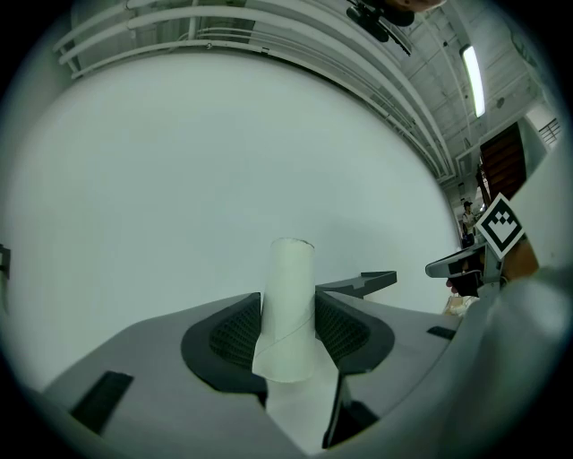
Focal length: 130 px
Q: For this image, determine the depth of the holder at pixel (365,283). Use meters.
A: 0.174 m
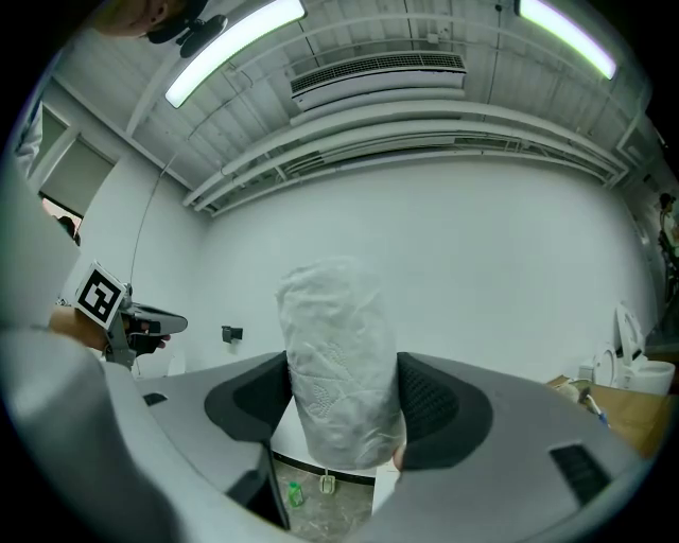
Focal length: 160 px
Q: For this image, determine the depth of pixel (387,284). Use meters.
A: 1.005 m
